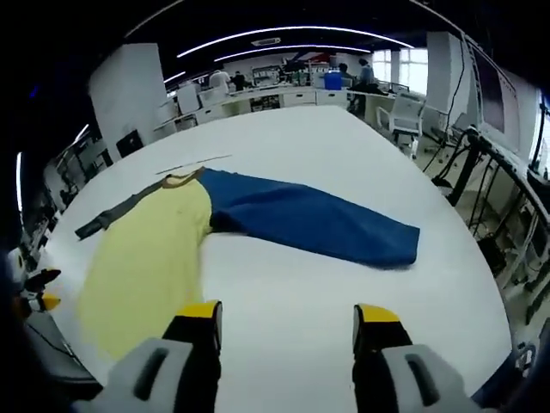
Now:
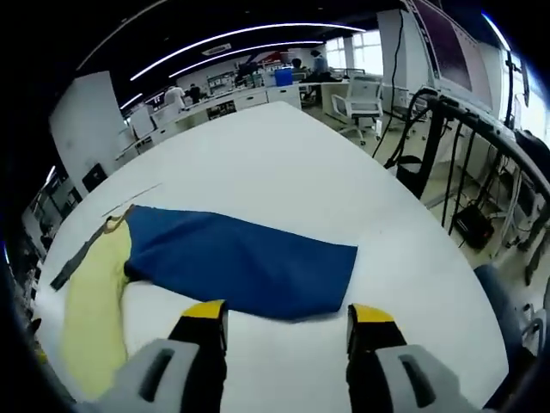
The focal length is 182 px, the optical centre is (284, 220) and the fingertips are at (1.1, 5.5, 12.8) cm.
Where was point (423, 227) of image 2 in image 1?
[461, 237]
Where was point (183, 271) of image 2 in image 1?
[283, 227]
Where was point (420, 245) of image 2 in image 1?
[459, 247]
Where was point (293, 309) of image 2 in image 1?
[380, 262]
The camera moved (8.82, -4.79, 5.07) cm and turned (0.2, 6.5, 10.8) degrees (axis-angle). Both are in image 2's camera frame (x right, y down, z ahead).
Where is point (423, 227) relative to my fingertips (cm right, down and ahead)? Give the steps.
Same point in image 1: (461, 237)
Lens distortion: too large to triangulate
Depth by eye: about 17.4 cm
Right of the camera: about 17.0 cm
Down from the camera: about 0.8 cm
From the fingertips = (right, down, depth) - fingertips = (17.0, 0.8, 17.4) - (1.1, 5.5, 12.8) = (15.9, -4.7, 4.6) cm
If I closed now, would that point be between the fingertips? no
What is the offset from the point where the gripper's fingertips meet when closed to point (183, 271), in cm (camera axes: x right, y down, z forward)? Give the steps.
Same point in image 1: (283, 227)
Lens distortion: too large to triangulate
Depth by eye: about 18.9 cm
Right of the camera: about -12.2 cm
Down from the camera: about 6.1 cm
From the fingertips = (right, down, depth) - fingertips = (-12.2, 6.1, 18.9) - (1.1, 5.5, 12.8) = (-13.3, 0.6, 6.1) cm
If I closed now, would that point be between the fingertips? no
